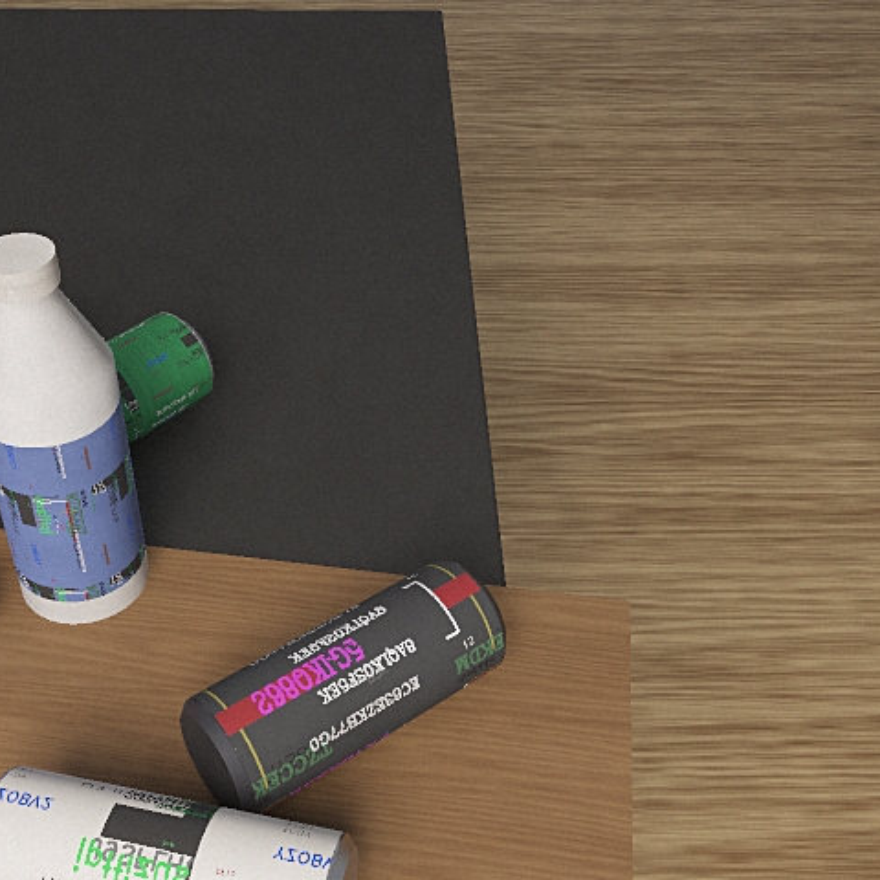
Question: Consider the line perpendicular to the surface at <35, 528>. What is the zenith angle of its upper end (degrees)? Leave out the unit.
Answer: 90

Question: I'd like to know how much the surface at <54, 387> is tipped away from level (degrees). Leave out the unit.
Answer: 64

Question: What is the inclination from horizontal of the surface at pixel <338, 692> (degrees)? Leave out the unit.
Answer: 35

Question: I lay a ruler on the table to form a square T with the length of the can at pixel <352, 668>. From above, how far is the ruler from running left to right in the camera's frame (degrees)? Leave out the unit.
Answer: 49

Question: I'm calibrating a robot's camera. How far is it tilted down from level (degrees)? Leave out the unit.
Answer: 40

